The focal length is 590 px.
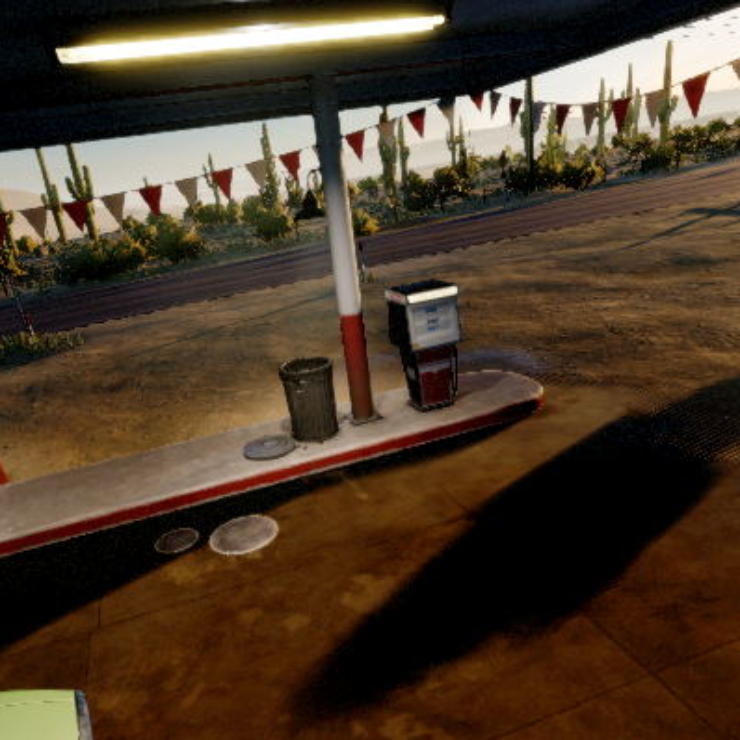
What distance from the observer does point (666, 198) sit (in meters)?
23.9

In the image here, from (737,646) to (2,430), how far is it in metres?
9.78

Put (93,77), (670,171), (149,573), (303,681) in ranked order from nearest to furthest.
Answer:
(303,681)
(149,573)
(93,77)
(670,171)

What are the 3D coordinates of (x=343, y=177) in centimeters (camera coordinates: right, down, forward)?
(-33, -208, 671)

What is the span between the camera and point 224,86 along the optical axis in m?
6.18

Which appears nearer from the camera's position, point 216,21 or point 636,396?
point 216,21

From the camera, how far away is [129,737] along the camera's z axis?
3.47m

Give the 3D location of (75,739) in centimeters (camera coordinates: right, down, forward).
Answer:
(-138, 172, 254)

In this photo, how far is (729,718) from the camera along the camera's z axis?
11.2 feet

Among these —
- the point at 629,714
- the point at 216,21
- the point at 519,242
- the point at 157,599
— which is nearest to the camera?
the point at 629,714

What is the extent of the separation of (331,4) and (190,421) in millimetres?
5848

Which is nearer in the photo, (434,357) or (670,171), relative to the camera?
(434,357)

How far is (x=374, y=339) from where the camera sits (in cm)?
1157

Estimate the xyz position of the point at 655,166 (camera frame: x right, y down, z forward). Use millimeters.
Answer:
(16561, -11769, 37547)

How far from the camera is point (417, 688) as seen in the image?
3680mm

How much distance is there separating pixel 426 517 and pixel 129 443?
15.4 feet

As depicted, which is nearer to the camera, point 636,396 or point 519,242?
point 636,396

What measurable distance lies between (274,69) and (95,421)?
5881 mm

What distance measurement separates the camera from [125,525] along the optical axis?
602 centimetres

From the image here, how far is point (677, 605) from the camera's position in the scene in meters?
4.30

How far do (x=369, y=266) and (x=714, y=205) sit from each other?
38.9ft

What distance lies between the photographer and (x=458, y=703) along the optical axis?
3551mm

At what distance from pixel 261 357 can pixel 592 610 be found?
8.01 m
